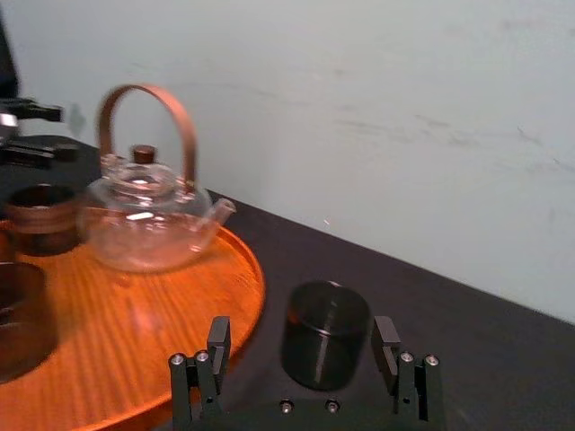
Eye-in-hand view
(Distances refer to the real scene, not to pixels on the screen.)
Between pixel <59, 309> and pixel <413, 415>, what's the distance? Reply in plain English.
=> Going straight from pixel <59, 309> to pixel <413, 415> covers 0.315m.
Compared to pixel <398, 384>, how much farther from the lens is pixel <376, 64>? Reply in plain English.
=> Along the optical axis, pixel <376, 64> is offset behind pixel <398, 384> by 0.298m.
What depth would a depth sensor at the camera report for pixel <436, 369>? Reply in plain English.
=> From where the picture was taken, pixel <436, 369> is about 0.146m away.
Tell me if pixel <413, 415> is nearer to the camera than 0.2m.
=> Yes.
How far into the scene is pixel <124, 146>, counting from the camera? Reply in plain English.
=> The distance from the camera to pixel <124, 146> is 0.742m.
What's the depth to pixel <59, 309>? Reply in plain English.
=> In this image, the depth of pixel <59, 309> is roughly 0.318m.
